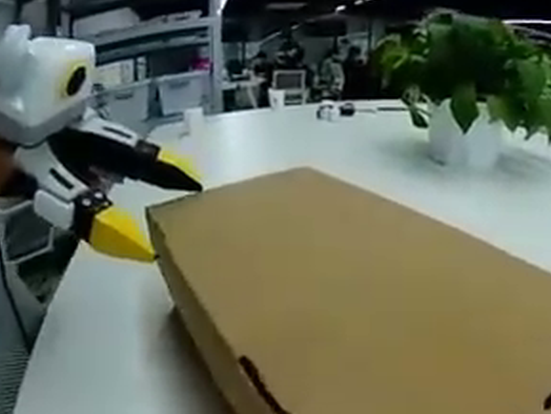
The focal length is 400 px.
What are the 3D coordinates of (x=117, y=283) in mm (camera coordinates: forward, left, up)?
(408, 175, -72)

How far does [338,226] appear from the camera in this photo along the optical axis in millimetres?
222

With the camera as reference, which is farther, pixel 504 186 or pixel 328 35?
pixel 328 35

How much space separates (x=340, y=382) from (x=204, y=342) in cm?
8.8

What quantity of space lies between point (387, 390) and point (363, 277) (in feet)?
0.219

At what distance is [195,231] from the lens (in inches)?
9.63

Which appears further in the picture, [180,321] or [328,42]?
[328,42]

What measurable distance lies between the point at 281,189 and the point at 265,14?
274.36 inches

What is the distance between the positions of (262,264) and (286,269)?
0.049 feet

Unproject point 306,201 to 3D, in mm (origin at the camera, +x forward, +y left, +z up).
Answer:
(268, -20, 4)

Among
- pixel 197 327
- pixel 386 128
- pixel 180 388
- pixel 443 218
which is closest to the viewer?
pixel 197 327

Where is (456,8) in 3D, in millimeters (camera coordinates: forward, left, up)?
(5553, -2621, 3386)

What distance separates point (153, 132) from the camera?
150.7 centimetres

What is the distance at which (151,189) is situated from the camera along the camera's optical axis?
2.405ft

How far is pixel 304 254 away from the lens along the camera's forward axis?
196 millimetres

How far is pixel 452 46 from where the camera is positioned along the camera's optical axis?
0.558 m

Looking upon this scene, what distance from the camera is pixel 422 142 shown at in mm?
893

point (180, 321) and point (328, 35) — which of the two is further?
point (328, 35)

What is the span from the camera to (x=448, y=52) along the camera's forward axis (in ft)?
1.848

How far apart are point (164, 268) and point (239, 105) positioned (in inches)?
226.03

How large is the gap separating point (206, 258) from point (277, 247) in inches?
1.49

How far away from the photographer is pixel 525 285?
0.145 m

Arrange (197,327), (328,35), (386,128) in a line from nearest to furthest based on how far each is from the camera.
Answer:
(197,327) < (386,128) < (328,35)
